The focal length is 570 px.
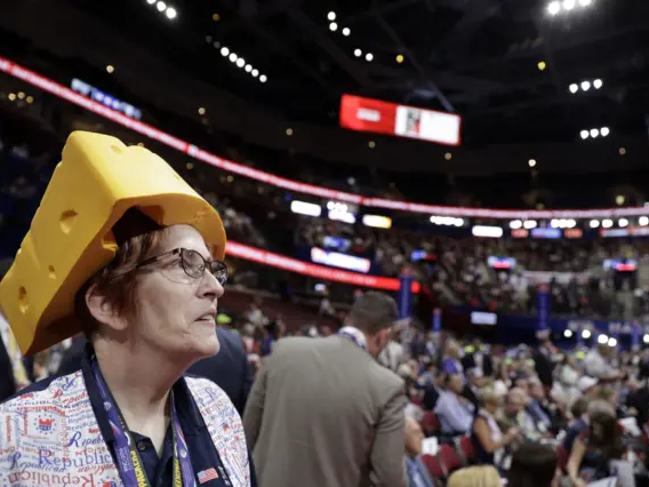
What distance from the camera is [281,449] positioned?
102 inches

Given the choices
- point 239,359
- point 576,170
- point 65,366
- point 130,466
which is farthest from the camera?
point 576,170

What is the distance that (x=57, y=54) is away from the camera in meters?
19.5

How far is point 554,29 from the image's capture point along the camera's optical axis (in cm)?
1927

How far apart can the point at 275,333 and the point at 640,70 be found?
17.4m

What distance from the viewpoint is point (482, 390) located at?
6.63 m

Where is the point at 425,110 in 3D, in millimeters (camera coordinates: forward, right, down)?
(26837, 4741, -6251)

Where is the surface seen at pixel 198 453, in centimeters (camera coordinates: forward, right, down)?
(113, -25, 42)

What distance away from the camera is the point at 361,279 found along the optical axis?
24.0 meters

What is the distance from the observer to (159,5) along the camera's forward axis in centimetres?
1903

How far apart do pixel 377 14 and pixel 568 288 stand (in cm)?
1378

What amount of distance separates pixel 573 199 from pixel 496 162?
438 centimetres

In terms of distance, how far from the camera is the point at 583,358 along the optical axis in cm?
1315

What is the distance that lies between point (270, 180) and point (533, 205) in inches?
580

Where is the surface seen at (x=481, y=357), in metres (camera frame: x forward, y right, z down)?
(13.91, 3.81, 2.76)

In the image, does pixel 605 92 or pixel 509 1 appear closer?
pixel 509 1

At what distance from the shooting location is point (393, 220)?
30.9 meters

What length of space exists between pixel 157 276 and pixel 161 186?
0.60 feet

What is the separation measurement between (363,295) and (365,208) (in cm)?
2717

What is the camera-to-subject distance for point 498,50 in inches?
851

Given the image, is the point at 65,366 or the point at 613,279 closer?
the point at 65,366

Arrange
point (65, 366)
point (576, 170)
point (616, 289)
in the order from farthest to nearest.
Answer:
point (576, 170) → point (616, 289) → point (65, 366)

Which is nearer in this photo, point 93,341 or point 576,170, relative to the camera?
point 93,341
